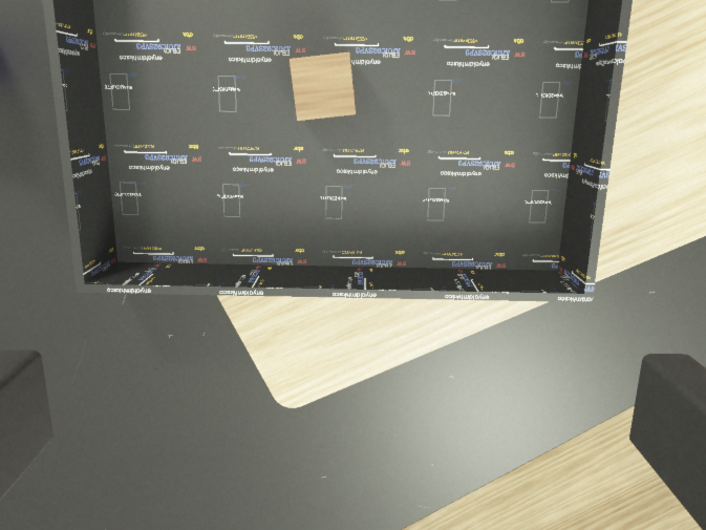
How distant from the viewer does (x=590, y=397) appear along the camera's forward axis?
0.394 meters

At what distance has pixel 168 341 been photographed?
1.269 feet

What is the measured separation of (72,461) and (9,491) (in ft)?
0.178

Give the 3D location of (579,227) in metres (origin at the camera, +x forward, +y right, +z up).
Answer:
(0.331, 0.128, 0.021)

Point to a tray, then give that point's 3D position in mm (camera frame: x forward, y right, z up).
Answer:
(343, 198), at (356, -6, 40)

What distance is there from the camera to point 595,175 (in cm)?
31.1

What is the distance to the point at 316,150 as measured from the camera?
0.349 meters

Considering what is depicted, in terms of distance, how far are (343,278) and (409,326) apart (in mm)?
66

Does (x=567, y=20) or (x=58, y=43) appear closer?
(x=58, y=43)

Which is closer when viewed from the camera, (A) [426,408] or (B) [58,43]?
(B) [58,43]

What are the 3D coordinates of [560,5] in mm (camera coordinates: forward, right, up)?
(326, 115, 144)

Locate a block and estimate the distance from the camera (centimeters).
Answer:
(323, 86), 30.9 centimeters

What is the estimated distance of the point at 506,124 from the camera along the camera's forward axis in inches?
13.51

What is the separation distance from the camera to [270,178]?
0.353m

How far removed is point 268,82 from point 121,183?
10.8 centimetres

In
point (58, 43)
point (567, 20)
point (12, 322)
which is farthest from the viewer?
point (12, 322)

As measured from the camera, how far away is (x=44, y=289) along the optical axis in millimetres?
378

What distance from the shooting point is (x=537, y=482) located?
4.008ft
